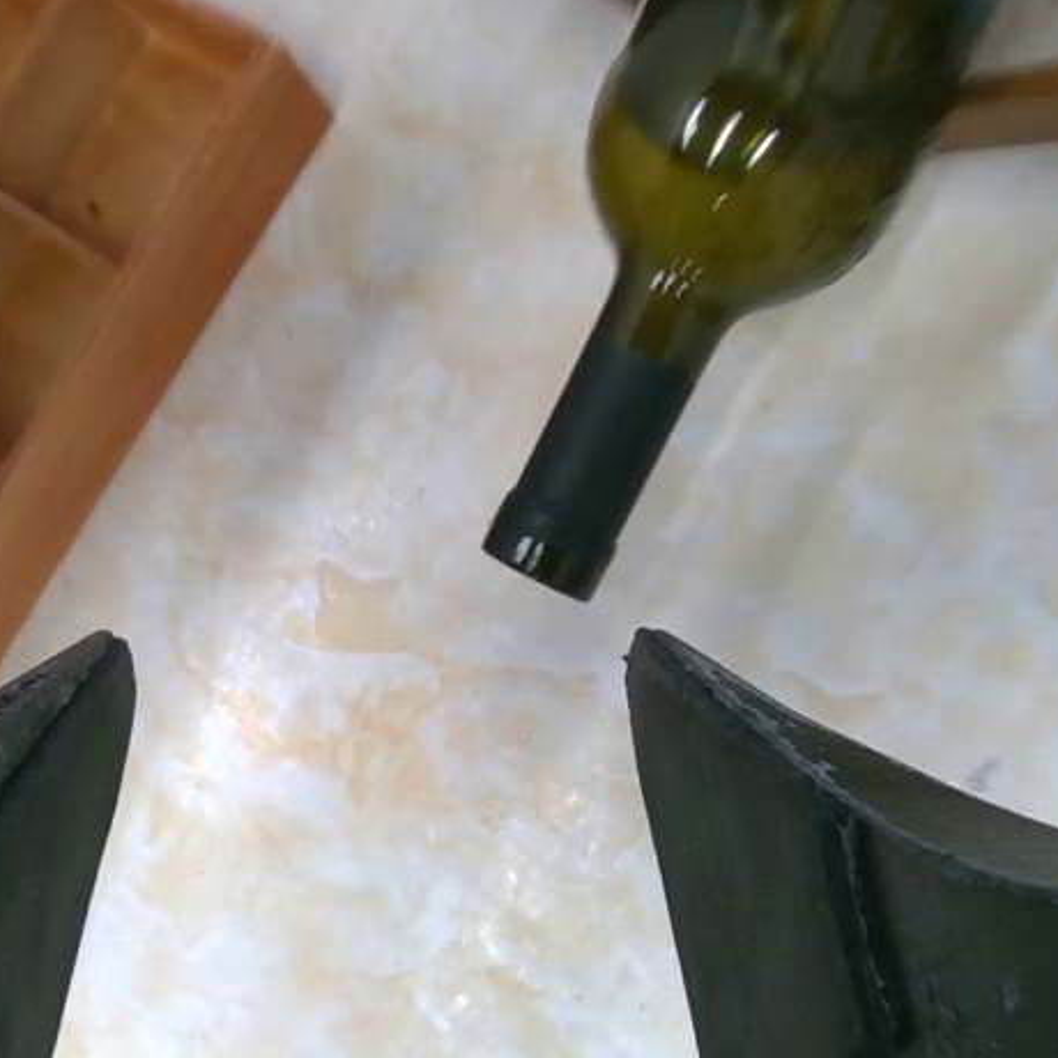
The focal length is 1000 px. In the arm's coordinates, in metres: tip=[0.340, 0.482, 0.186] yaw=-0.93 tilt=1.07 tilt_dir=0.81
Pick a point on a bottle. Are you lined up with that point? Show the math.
Bottle: pixel (776, 97)
Spot straight below the gripper: (557, 671)
Error right in the image ≈ 0.066 m
Error up in the image ≈ 0.118 m
Image right, in the arm's axes = (cos(yaw), sin(yaw)) = (cos(-0.93), sin(-0.93)) = (0.598, -0.802)
Image up, in the arm's axes = (-sin(yaw), cos(yaw)) = (0.802, 0.598)
Move = error right * image right + error up * image up = 0.066 * (0.598, -0.802) + 0.118 * (0.802, 0.598) = (0.134, 0.018) m
Goal = tip + move = (0.340, 0.482) + (0.134, 0.018) = (0.474, 0.500) m
Distance to move = sqrt(0.134^2 + 0.018^2) = 0.135 m
Lined up (within 0.02 m)? 0.135 >= 0.02, so no
